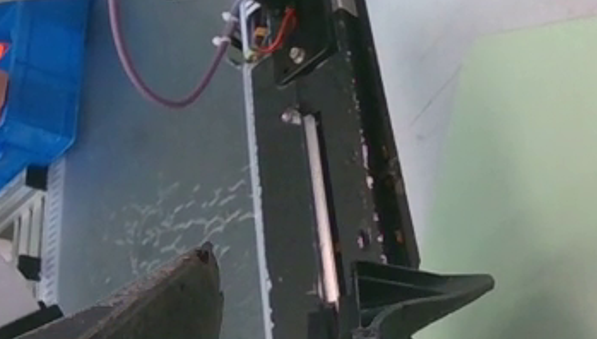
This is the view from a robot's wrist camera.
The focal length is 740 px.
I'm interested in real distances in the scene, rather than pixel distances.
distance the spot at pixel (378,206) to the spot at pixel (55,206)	0.533 m
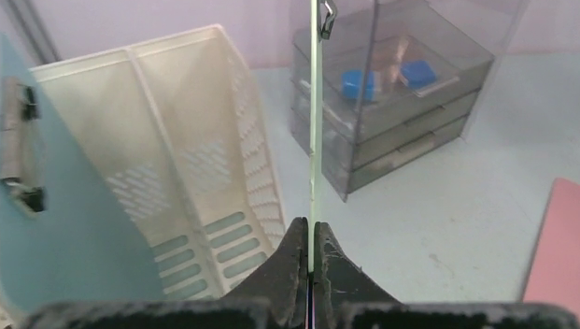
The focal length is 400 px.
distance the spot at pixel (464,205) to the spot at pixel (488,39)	0.229 m
